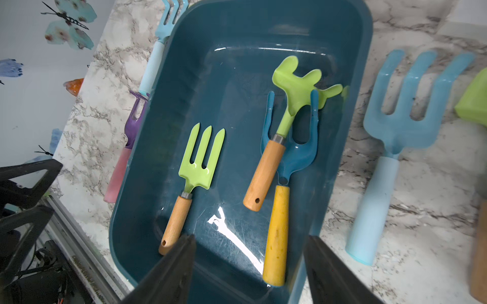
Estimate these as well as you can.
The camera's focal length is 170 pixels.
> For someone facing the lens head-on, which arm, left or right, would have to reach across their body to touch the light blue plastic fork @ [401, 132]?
right
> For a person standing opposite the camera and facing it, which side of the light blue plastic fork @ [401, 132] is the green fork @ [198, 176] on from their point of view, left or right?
right
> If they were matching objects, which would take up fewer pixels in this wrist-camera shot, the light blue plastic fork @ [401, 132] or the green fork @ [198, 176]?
the green fork
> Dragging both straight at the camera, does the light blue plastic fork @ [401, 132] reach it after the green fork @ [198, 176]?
no
